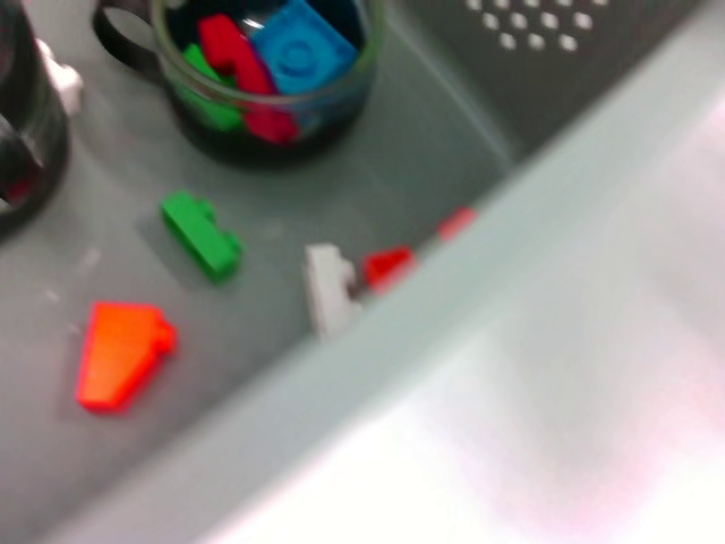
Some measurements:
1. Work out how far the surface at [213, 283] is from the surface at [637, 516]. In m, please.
I'd say 0.161 meters.
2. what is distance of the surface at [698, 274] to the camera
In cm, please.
I'd say 26.8 centimeters.
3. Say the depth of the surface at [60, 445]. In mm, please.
It's roughly 202 millimeters from the lens.
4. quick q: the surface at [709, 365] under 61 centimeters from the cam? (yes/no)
Yes.
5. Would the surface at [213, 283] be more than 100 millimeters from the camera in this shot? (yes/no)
Yes.
